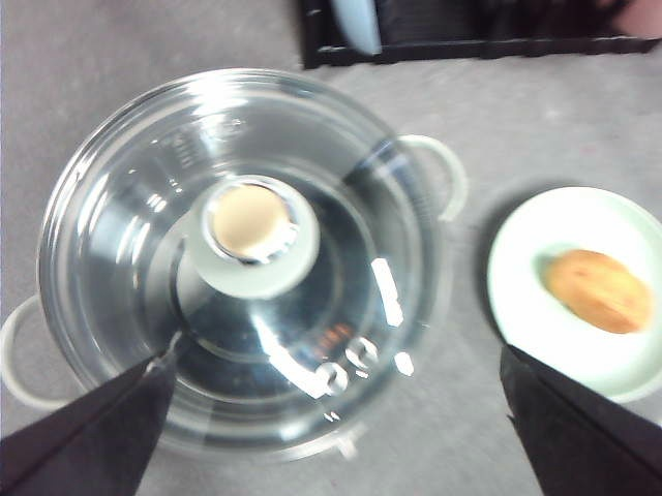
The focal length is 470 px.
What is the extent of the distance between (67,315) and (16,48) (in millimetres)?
325

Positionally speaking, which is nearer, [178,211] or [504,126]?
[178,211]

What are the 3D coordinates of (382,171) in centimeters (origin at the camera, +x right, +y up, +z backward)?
(2.6, 5.3, -32.6)

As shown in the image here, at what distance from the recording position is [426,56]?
0.498 meters

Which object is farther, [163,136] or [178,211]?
[178,211]

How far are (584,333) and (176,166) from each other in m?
0.394

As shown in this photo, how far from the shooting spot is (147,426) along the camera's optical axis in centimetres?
10.7

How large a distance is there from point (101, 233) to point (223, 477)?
219 millimetres

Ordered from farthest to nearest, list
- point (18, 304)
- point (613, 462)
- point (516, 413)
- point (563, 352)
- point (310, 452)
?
1. point (563, 352)
2. point (18, 304)
3. point (310, 452)
4. point (516, 413)
5. point (613, 462)

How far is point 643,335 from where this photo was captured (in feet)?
1.491

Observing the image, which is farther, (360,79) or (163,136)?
(360,79)

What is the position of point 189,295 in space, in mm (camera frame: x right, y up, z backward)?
(-124, -38, -377)

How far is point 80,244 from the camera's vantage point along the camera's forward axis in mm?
286

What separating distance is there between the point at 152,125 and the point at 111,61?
0.212 metres

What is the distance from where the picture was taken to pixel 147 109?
29.6 cm

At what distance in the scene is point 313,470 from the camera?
0.393m

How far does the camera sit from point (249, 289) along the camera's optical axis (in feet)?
0.836

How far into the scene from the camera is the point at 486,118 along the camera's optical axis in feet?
1.637

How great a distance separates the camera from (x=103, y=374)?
27.0 cm

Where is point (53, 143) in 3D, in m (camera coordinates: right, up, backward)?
(-0.265, 0.095, -0.429)

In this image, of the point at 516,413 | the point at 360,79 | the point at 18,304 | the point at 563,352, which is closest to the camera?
the point at 516,413

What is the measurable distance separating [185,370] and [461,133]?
1.145 feet

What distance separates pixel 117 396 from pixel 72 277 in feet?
0.711
